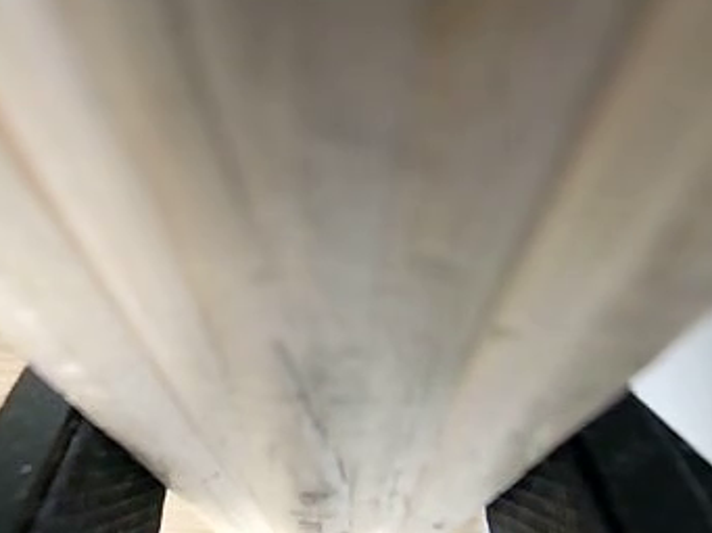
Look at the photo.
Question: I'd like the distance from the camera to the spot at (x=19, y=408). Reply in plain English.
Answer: The spot at (x=19, y=408) has a depth from the camera of 6.3 cm.

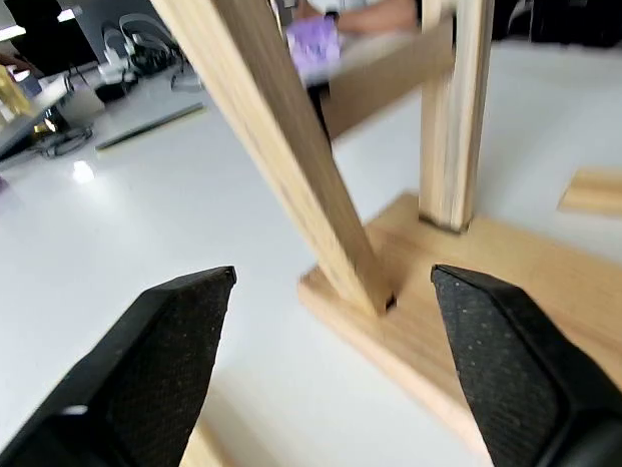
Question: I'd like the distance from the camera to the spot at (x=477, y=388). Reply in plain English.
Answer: The spot at (x=477, y=388) has a depth from the camera of 6.8 cm.

